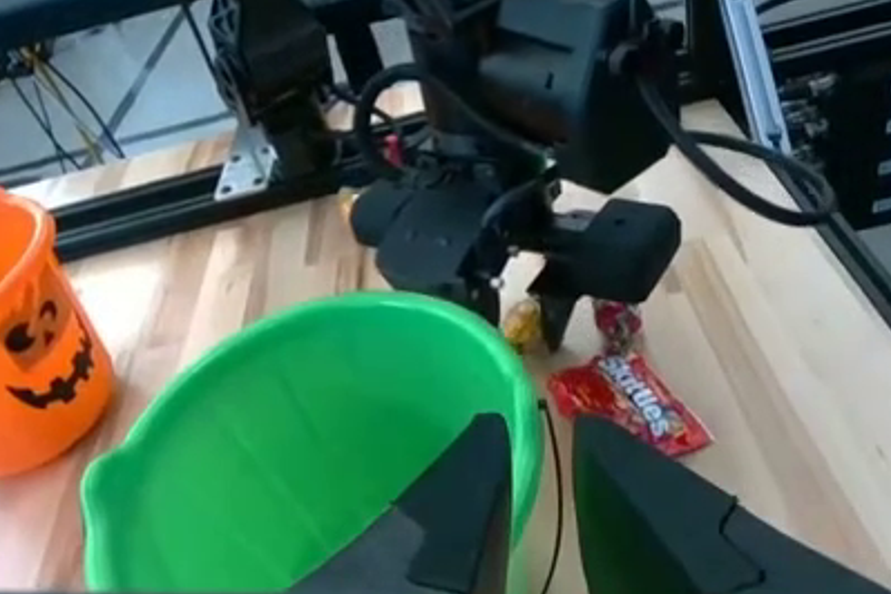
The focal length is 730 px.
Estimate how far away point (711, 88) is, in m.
0.600
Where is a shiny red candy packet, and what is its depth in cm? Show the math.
Position in the image: (610, 387)
Edge pixels: (562, 370), (700, 423)
Size in the image = √((700 − 562)² + (423 − 370)²) = 148 px
True size ≈ 8.0 cm
Distance from the camera = focal length × true size ÷ size in the image = 730 × 8.0 ÷ 148 = 39.5 cm
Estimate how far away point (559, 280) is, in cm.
37.8
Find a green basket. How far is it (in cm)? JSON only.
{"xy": [293, 432], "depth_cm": 34.1}
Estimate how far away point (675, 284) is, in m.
0.464
